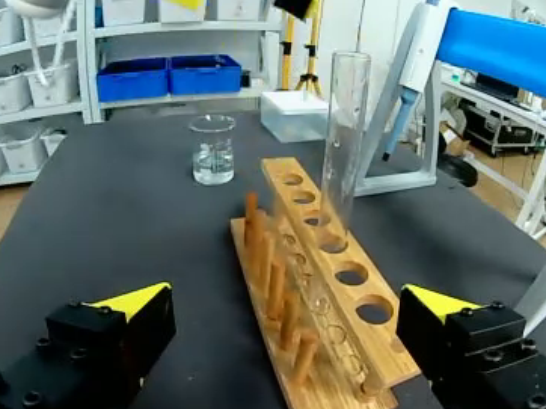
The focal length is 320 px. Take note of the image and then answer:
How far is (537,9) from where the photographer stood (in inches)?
105.71

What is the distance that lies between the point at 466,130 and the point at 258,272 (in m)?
3.417

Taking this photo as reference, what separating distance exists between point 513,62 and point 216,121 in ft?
1.234

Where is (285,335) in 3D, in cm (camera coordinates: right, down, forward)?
(0.8, 9.4, 21.4)

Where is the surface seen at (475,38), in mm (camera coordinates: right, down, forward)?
(208, -167, 245)

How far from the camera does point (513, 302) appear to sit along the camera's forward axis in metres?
0.254

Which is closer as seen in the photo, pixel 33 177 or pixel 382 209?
pixel 382 209

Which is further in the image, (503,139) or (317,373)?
(503,139)

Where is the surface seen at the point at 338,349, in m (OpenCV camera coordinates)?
(0.047, 0.109, 0.217)

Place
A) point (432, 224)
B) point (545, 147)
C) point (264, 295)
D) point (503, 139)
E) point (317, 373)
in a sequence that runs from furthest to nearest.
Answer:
1. point (545, 147)
2. point (503, 139)
3. point (432, 224)
4. point (264, 295)
5. point (317, 373)

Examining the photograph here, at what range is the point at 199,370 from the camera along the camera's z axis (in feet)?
0.689

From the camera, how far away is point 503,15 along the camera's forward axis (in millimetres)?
2619

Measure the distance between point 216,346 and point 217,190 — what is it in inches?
9.28

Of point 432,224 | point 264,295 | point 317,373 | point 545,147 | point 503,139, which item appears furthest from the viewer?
point 545,147

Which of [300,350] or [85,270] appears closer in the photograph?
[300,350]

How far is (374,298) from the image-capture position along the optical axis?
0.173 metres

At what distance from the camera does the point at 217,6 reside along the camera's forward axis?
150.4cm

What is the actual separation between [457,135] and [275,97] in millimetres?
1881

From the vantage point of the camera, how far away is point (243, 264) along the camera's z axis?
294 millimetres

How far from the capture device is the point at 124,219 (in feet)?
1.172

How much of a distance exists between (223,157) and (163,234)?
138 mm

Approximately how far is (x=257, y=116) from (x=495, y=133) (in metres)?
2.879

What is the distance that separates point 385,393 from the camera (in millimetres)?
183
